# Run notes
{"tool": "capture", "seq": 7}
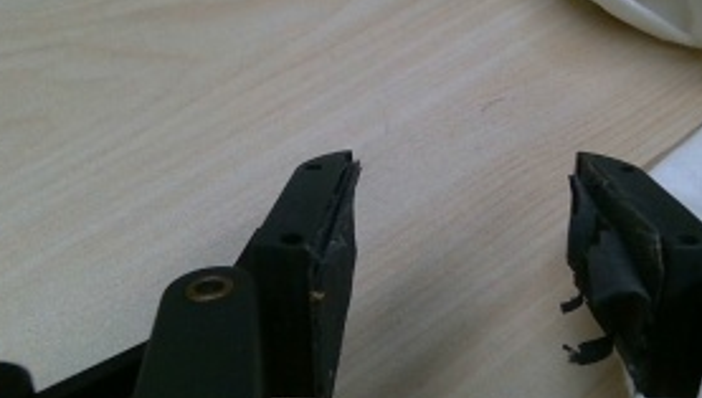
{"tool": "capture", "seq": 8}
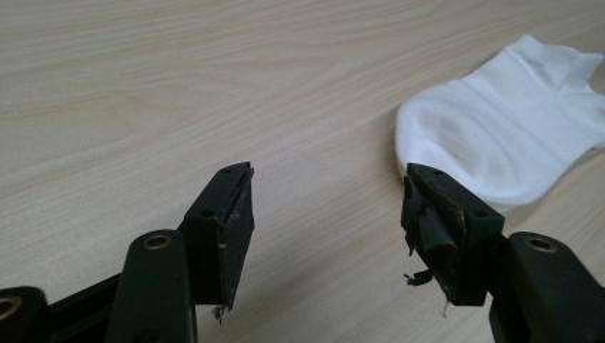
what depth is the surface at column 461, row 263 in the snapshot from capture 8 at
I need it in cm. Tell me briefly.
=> Around 7.1 cm.
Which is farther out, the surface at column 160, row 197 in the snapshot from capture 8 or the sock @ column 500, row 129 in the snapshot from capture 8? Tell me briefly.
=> It would be the sock @ column 500, row 129 in the snapshot from capture 8.
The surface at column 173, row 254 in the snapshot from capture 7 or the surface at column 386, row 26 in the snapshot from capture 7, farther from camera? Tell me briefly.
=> The surface at column 386, row 26 in the snapshot from capture 7.
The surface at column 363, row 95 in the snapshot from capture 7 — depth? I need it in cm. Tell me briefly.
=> I'd estimate 15.5 cm.
